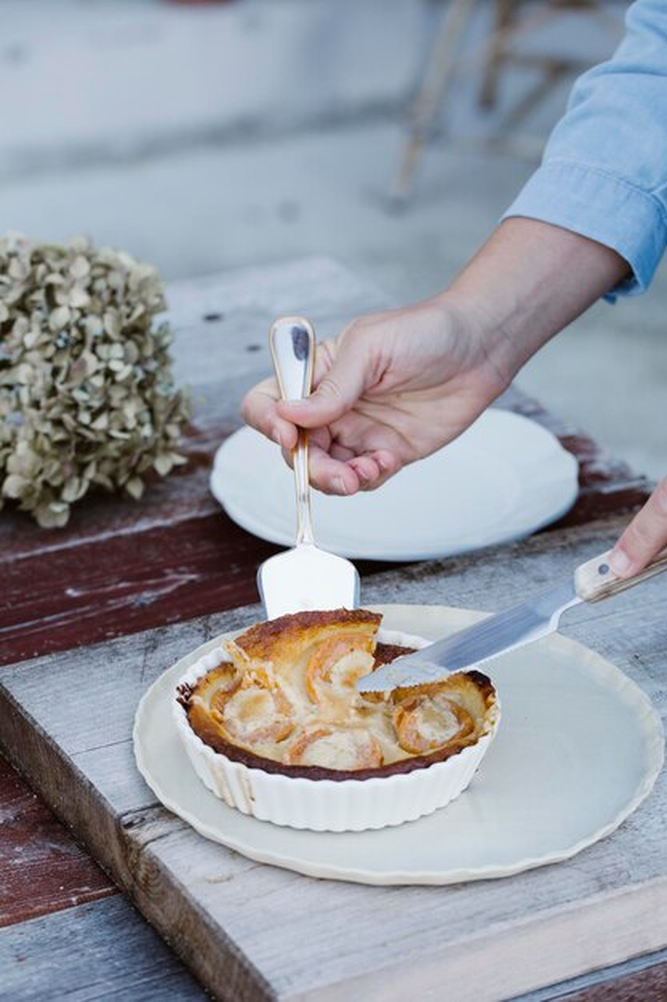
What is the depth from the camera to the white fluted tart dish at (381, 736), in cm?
107.8
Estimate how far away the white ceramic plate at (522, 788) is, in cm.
108.8
